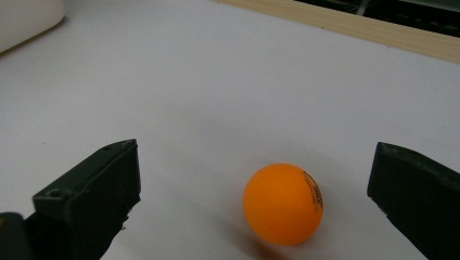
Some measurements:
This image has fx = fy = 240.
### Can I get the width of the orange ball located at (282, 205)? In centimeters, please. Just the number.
4

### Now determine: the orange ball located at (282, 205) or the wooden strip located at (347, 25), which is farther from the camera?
wooden strip

